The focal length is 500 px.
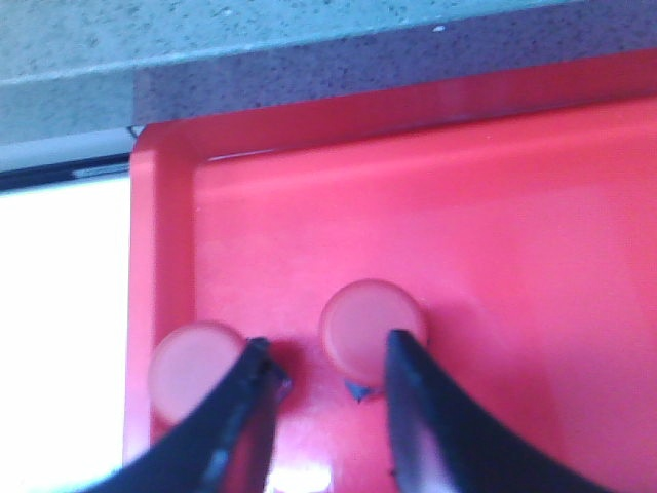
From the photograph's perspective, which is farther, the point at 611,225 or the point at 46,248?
the point at 46,248

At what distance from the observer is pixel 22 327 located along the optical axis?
271mm

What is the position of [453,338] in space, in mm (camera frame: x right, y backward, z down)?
(62, -247, 50)

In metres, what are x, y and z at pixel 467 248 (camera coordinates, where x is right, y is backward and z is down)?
(0.074, -0.263, 0.007)

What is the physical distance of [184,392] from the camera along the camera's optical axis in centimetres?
17.3

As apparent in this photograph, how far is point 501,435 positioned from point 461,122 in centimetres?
24.1

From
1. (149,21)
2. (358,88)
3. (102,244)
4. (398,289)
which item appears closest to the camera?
(398,289)

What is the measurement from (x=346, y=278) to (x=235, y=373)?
0.562 ft

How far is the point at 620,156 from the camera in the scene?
27.4 cm

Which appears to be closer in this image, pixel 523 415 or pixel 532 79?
pixel 523 415

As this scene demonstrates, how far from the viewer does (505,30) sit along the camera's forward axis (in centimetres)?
21.2

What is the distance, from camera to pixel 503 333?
0.245 m

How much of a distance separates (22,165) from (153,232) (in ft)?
0.360

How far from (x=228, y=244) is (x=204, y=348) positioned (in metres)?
0.105

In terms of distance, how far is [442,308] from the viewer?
25.3 centimetres

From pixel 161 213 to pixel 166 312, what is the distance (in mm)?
52

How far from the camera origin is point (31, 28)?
0.719 ft

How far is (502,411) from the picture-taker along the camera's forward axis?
9.14 inches

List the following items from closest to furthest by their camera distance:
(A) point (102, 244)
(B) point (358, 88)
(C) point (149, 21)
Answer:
(C) point (149, 21) < (B) point (358, 88) < (A) point (102, 244)

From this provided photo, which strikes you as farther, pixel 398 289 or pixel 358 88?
pixel 358 88

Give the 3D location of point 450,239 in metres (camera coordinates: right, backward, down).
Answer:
(0.066, -0.266, 0.003)

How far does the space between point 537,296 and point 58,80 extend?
0.779 ft

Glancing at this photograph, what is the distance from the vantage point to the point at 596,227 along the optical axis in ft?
0.856
